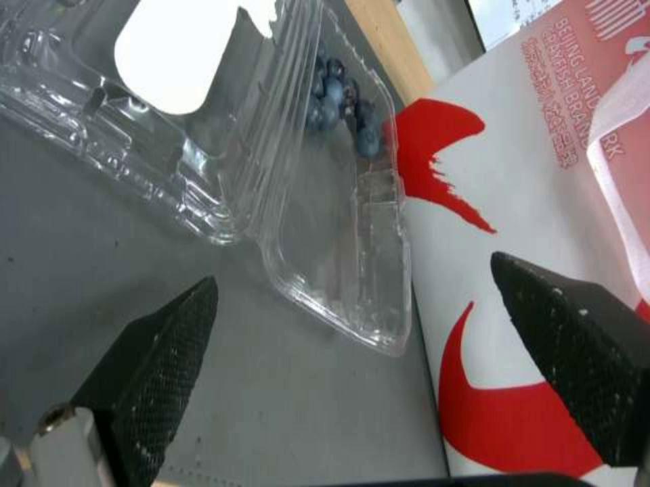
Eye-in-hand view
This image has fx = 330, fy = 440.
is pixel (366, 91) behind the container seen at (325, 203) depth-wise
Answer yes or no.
Yes
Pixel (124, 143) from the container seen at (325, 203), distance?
135 millimeters
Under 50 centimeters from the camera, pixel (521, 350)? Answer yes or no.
Yes
